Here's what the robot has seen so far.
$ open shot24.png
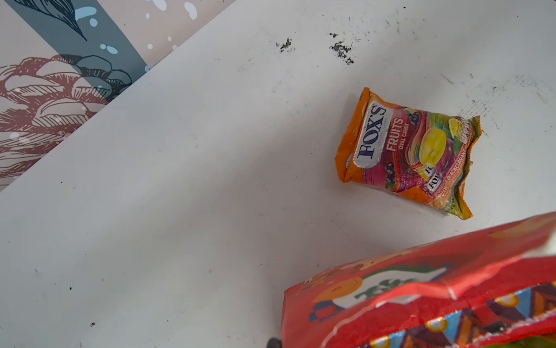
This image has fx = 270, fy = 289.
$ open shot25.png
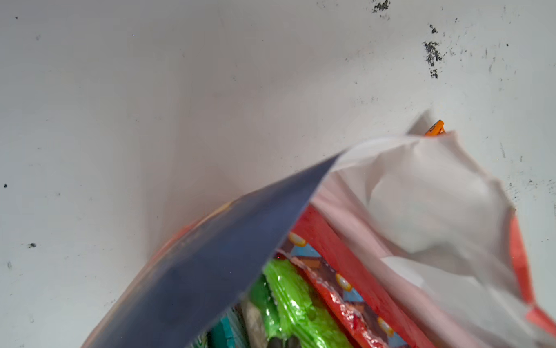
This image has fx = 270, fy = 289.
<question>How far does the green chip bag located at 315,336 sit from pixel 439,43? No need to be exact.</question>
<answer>Roughly 16 in</answer>
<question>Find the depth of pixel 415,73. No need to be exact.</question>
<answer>Roughly 14 in</answer>
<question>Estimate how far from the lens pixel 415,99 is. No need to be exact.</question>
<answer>Roughly 14 in</answer>
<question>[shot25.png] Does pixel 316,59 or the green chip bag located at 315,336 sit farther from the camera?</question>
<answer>Pixel 316,59</answer>
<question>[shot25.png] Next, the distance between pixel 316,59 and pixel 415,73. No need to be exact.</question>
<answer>Roughly 5 in</answer>
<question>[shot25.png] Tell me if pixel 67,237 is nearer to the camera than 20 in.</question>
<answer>Yes</answer>
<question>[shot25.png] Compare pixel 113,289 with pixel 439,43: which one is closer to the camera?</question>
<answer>Pixel 113,289</answer>
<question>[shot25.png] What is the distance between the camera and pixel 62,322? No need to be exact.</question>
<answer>Roughly 10 in</answer>
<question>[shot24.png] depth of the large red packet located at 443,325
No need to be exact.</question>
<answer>Roughly 5 in</answer>
